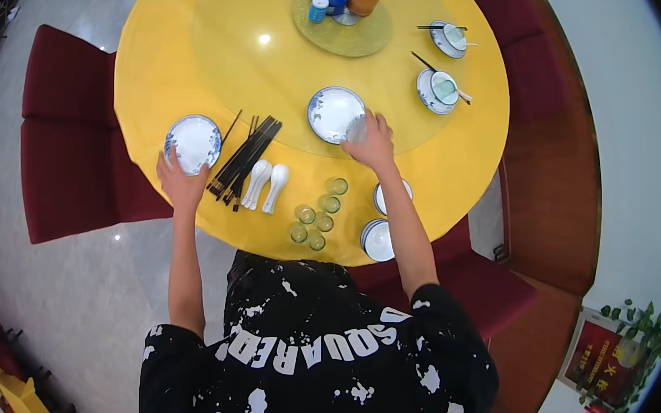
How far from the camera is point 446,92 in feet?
2.239

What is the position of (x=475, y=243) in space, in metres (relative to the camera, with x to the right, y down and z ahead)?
(1.067, 0.273, 1.657)

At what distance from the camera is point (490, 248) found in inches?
66.72

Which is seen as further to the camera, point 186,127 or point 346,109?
point 346,109

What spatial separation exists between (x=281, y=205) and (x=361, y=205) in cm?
22.3

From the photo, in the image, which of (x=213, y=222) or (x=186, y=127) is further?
(x=213, y=222)

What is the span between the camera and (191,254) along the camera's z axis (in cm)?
46.0

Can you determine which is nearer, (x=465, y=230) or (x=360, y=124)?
(x=360, y=124)

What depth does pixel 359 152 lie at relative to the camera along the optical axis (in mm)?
549

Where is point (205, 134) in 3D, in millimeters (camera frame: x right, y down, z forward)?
(-315, -185, 585)

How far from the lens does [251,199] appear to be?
26.06 inches

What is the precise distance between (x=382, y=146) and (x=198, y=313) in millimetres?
505

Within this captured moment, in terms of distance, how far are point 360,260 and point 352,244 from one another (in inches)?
2.27

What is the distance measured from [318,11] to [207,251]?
50.49 inches

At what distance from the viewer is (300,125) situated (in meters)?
0.672

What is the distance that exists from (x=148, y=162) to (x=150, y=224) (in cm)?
93.2

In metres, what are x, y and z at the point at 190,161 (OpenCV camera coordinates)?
(-0.355, -0.114, 0.582)

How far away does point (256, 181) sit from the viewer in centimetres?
65.4

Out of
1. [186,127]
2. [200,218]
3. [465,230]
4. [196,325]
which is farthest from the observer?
[465,230]

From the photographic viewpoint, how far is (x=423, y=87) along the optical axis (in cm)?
70.6

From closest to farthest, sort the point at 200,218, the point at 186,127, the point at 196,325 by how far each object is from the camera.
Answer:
the point at 196,325 → the point at 186,127 → the point at 200,218

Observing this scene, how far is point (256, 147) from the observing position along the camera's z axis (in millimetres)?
653

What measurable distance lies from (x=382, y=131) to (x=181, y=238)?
0.484 m
